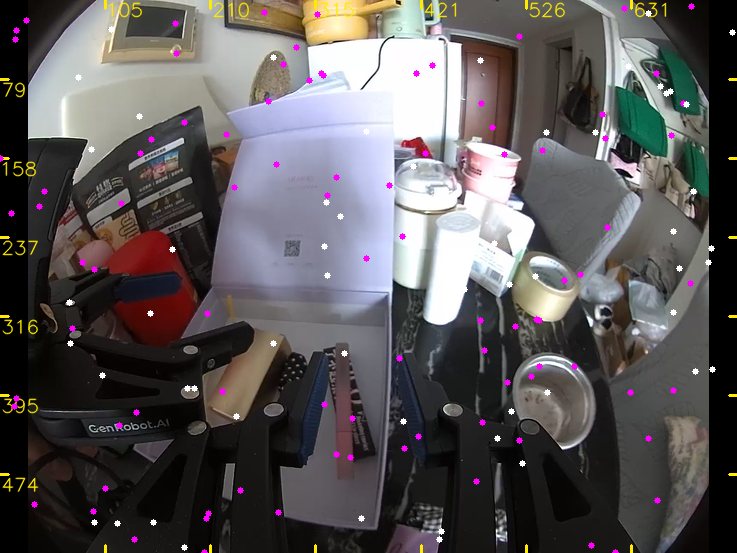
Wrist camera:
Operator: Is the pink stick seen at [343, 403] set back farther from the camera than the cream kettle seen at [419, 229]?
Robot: No
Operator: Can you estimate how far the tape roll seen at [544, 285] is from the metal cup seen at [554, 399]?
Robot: approx 15cm
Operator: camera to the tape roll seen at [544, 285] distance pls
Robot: It's 28cm away.
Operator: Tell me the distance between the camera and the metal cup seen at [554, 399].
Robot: 21cm, roughly.
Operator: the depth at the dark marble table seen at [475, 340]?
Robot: Approximately 29cm.
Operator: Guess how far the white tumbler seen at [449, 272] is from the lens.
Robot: Somewhere near 26cm.
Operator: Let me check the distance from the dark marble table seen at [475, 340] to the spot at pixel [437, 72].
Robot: Around 81cm.
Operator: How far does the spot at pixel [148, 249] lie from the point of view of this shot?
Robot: That's 20cm.
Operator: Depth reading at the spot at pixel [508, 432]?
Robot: The spot at pixel [508, 432] sits about 7cm away.
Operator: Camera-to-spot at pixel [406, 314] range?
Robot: Maybe 33cm.
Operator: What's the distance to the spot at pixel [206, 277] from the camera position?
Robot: Estimated at 32cm.
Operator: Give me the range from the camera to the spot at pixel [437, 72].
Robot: It's roughly 59cm from the lens.
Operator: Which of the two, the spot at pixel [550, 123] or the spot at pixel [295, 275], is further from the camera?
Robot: My answer is the spot at pixel [550, 123].
